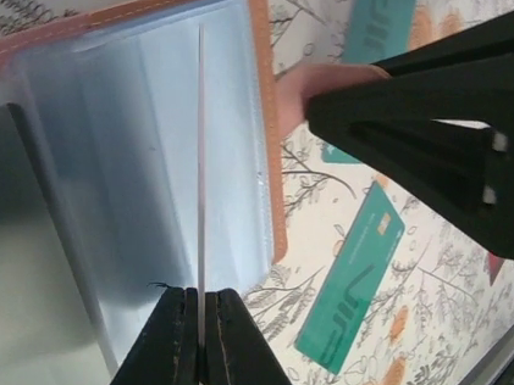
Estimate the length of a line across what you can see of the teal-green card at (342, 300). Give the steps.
True span ≈ 8.4 cm
Endpoints: (315, 360), (389, 201)
Apparent span = √((389 - 315)² + (360 - 201)²) = 175 px
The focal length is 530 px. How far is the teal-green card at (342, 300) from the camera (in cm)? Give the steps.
Distance from the camera = focal length × true span / apparent span = 530 × 8.4 / 175 = 25.4 cm
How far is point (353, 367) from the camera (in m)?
0.273
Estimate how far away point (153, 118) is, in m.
0.139
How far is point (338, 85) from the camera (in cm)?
18.3
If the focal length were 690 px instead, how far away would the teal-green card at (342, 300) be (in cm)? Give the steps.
Distance from the camera = focal length × true span / apparent span = 690 × 8.4 / 175 = 33.1 cm
